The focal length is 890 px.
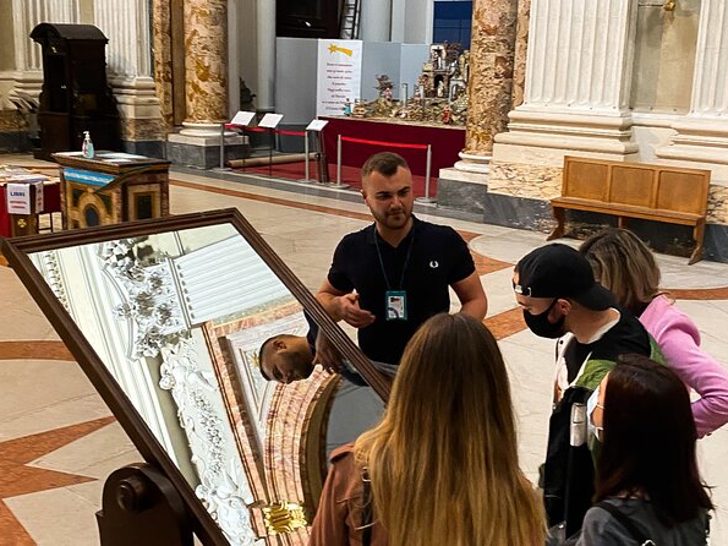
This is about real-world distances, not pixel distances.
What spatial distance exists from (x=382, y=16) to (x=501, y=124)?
1140 centimetres

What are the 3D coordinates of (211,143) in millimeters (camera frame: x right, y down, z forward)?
(-2682, -2264, 15574)

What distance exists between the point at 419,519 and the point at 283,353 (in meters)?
1.06

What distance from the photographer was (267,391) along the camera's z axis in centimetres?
248

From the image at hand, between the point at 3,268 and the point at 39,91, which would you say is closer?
the point at 3,268

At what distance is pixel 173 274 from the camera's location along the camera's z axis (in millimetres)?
2617

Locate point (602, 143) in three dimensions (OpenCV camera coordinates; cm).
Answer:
(261, -141, 969)

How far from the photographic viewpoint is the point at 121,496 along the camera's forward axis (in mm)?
2080

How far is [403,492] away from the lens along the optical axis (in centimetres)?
166

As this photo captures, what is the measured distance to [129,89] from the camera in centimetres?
1640

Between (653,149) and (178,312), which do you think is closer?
(178,312)

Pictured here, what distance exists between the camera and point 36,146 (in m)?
17.3

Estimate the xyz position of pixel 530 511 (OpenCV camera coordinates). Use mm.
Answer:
(325, 465, 1730)

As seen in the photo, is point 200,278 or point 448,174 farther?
point 448,174

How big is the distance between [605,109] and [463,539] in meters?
8.77

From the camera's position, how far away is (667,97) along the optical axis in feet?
32.0

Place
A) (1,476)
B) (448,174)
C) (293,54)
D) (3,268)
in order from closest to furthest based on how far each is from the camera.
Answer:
(1,476) < (3,268) < (448,174) < (293,54)

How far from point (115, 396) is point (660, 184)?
8004mm

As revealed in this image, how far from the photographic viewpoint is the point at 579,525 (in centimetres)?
234

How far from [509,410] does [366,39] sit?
21157 mm

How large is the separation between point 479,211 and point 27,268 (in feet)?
31.2

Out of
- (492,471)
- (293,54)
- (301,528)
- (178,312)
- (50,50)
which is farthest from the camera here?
(293,54)

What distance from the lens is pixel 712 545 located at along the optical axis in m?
3.67
